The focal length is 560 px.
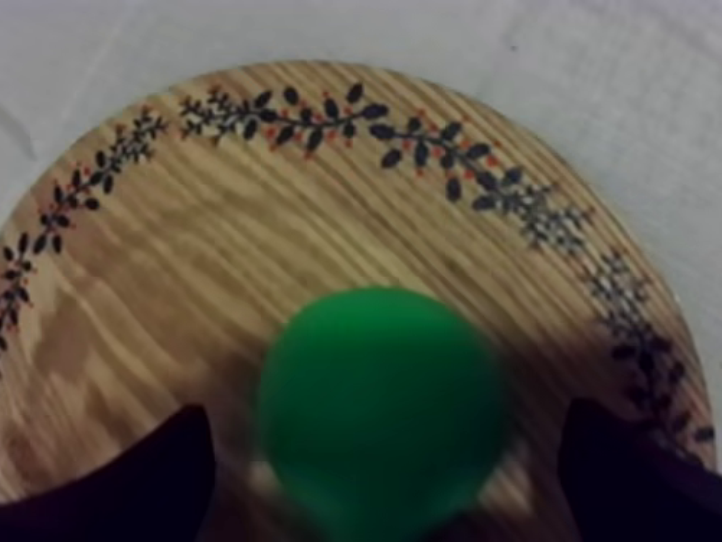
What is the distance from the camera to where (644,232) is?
0.173m

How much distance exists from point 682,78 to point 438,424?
159mm

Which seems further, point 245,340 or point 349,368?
point 245,340

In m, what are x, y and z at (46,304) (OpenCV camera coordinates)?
(-0.133, 0.014, 0.209)

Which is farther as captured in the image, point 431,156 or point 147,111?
point 147,111

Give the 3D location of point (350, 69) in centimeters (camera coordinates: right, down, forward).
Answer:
(-0.4, -7.1, 18.8)

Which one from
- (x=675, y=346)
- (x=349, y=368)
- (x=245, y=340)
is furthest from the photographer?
(x=245, y=340)

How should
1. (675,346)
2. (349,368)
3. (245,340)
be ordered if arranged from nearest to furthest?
(349,368) → (675,346) → (245,340)

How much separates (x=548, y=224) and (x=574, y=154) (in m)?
0.032

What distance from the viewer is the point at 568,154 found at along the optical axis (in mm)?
182

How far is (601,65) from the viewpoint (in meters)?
0.184

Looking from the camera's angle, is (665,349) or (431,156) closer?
(665,349)

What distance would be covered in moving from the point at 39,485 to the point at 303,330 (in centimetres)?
16.2

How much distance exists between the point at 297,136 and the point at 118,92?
0.094 m

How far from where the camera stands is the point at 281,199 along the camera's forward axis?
0.633 ft

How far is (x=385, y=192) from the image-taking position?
184 mm

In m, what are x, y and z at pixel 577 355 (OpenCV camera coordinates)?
(0.068, 0.027, 0.165)

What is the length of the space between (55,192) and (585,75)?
21.8cm

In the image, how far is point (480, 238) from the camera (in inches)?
6.92

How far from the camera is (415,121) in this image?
0.182 metres

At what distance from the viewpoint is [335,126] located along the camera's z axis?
0.620 ft

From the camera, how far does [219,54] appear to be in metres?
0.212

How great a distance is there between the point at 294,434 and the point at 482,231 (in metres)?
0.087
